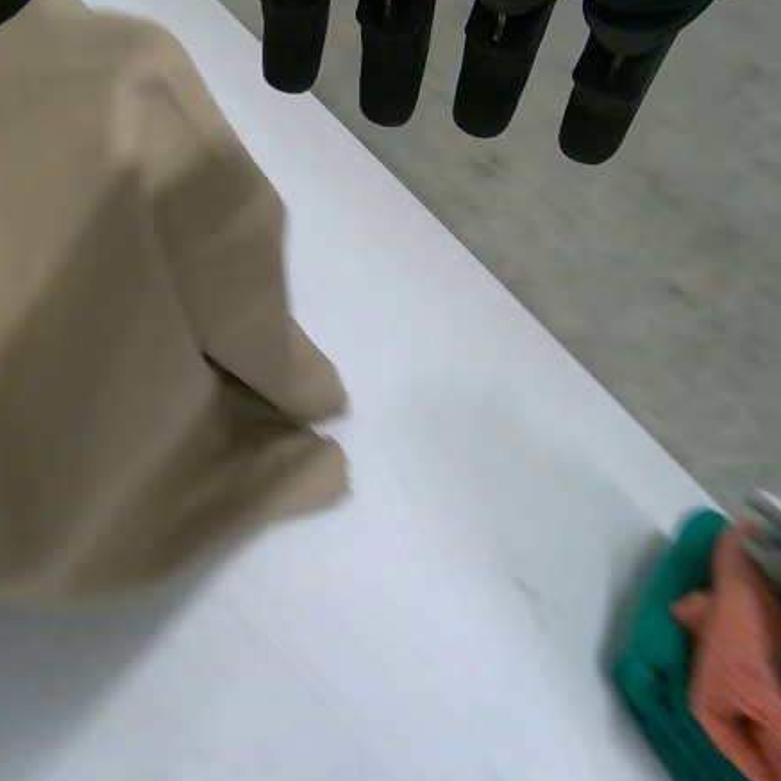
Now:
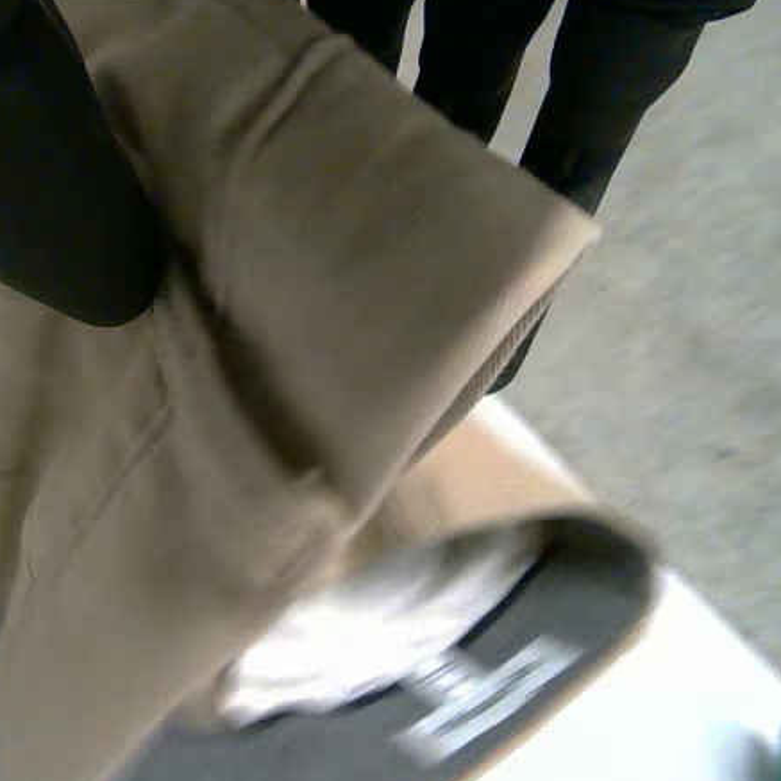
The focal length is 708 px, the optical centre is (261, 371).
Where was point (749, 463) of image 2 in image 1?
[698, 301]
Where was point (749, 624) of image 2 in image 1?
[685, 450]
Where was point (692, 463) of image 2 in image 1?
[645, 302]
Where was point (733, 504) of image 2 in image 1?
[681, 341]
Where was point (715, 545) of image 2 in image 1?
[662, 380]
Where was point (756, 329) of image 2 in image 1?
[713, 166]
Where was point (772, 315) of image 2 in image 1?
[730, 151]
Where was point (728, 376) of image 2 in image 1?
[683, 215]
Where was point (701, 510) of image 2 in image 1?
[651, 347]
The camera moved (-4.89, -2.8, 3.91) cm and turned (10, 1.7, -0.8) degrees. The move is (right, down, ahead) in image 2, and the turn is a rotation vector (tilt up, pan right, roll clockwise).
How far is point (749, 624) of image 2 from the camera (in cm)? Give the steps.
Match in image 1: (685, 450)
Lens distortion: small
Corrected for the turn = (685, 450) rotated by (-10, -1.7, 0.8) degrees = (670, 582)
Parallax in x = 670 − 749 = -79 px
Pixels from centre = 670 − 261 = 409 px
Depth = (focal length × move right − pixels from centre × move ahead) ÷ parallax = (708 × (-4.89) − 409 × 3.91) ÷ (-79) = (-3462.12 − 1599.19) ÷ (-79) = -5061.31 ÷ (-79) = 64.1 cm
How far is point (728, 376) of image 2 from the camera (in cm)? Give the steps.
Match in image 1: (683, 215)
Lens distortion: small
Corrected for the turn = (683, 215) rotated by (-10, -1.7, 0.8) degrees = (647, 348)
Parallax in x = 647 − 728 = -81 px
Pixels from centre = 647 − 261 = 386 px
Depth = (focal length × move right − pixels from centre × move ahead) ÷ parallax = (708 × (-4.89) − 386 × 3.91) ÷ (-81) = (-3462.12 − 1509.26) ÷ (-81) = -4971.38 ÷ (-81) = 61.4 cm
